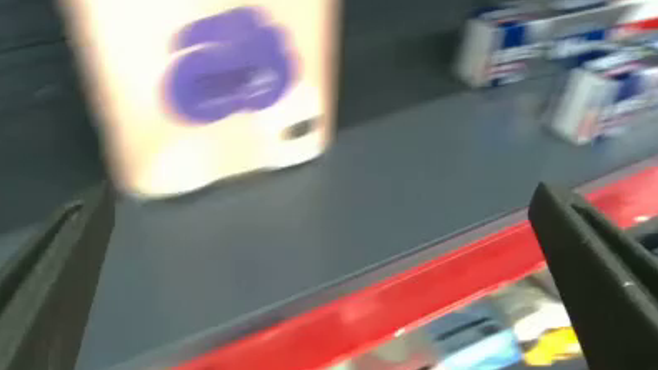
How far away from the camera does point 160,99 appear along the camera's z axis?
34.0 centimetres

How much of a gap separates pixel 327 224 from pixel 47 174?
0.716 ft

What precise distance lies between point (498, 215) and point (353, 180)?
103 mm

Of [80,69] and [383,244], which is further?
[80,69]

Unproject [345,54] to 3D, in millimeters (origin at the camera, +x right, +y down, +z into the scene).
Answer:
(15, -131, 564)

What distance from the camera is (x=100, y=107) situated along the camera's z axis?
13.60 inches

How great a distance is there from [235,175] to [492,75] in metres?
0.248

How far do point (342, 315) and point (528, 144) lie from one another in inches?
8.30

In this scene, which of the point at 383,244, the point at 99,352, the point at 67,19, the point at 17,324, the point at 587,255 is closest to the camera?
the point at 17,324

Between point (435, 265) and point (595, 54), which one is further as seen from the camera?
point (595, 54)

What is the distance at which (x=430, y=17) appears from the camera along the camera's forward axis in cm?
62.4

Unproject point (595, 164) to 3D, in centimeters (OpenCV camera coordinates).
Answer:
(19.5, -1.4, 42.2)

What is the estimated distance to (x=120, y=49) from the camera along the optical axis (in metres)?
0.315

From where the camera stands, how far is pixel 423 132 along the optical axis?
45.4 cm

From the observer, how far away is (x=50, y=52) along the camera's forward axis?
0.469m

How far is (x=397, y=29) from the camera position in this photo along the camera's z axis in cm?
60.7

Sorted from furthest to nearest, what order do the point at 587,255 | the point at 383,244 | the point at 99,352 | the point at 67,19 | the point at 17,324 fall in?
the point at 67,19 → the point at 383,244 → the point at 99,352 → the point at 587,255 → the point at 17,324

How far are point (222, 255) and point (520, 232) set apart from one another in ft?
0.650

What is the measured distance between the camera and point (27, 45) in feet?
1.500

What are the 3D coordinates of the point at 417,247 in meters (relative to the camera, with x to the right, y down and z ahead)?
(0.055, 0.040, 0.355)

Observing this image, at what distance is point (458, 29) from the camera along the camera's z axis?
1.965 ft

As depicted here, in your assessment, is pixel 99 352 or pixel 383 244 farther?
pixel 383 244

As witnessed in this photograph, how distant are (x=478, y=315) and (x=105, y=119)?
1.920 feet
